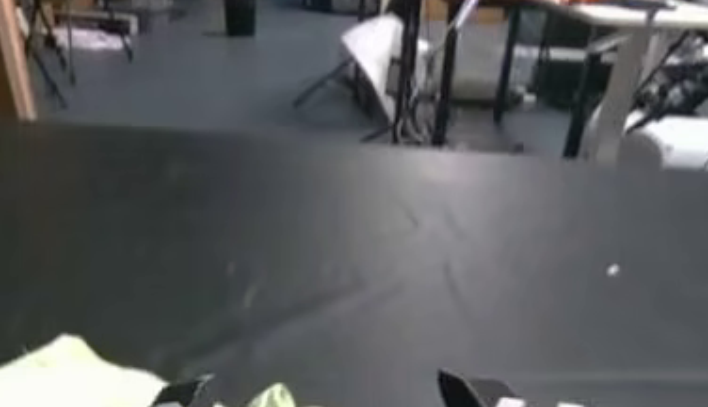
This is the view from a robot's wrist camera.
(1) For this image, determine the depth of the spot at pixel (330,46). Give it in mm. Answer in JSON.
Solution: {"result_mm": 4821}
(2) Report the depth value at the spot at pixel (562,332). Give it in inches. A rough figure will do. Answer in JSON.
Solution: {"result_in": 13}
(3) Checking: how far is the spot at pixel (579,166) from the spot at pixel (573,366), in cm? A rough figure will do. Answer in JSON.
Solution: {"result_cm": 28}
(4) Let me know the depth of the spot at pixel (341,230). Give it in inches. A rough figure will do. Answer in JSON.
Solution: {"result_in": 17}
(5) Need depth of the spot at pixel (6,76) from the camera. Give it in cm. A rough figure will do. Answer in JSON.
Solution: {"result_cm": 109}
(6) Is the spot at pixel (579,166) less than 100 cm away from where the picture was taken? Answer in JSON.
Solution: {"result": true}
